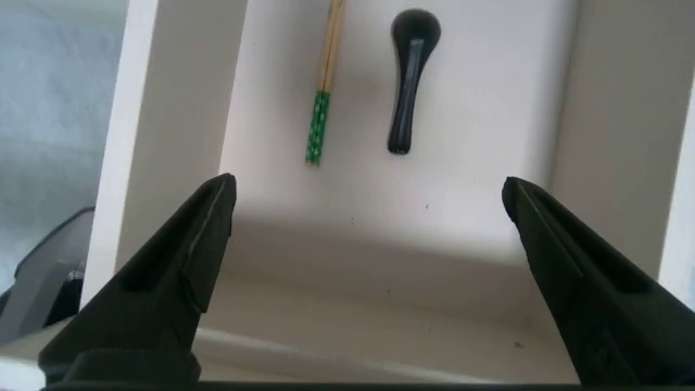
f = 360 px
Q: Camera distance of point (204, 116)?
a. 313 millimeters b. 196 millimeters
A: a.
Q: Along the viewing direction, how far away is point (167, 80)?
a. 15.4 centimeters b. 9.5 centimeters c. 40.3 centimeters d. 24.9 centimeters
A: d.
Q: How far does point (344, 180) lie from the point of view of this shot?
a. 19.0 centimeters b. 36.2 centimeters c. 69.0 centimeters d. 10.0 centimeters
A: b.
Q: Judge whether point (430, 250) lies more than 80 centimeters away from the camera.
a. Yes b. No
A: b.
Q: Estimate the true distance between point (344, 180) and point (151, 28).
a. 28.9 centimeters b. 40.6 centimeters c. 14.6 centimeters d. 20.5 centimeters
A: d.
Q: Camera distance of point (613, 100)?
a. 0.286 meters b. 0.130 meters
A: a.
